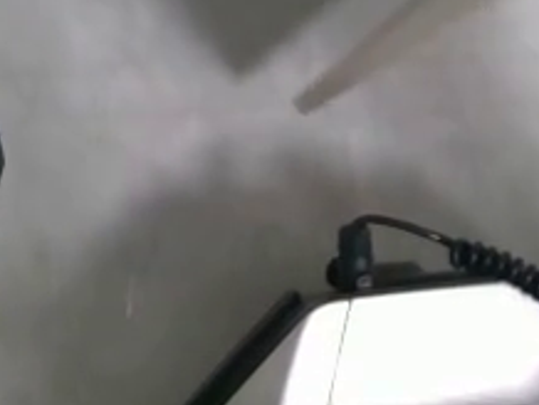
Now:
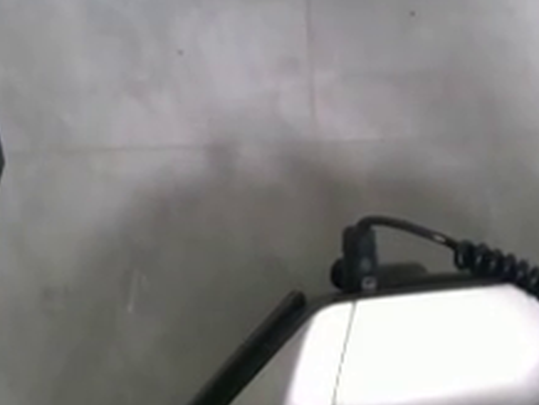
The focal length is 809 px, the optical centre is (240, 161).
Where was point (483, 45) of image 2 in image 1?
[476, 11]
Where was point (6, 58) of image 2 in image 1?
[2, 24]
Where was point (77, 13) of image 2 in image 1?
out of view
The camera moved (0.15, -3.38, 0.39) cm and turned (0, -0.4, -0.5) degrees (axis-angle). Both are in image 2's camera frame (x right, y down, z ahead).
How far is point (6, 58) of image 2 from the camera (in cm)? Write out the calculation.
Same point in image 1: (2, 24)
Lens distortion: small
Without the rotation = (2, 24) rotated by (0, 0.4, 0.5) degrees = (9, 22)
Shift in y = 22 - 58 = -36 px
Pixels from centre = 22 - 161 = -139 px
Depth = (focal length * move down - pixels from centre * move ahead) / shift = (809 * (-3.38) - (-139) * 0.39) / (-36) = (-2734.42 - (-54.21)) / (-36) = -2680.21 / (-36) = 74.5 cm
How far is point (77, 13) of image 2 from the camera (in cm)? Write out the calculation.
Same point in image 1: out of view, so can't triangulate
Estimated depth ~ 75.6 cm
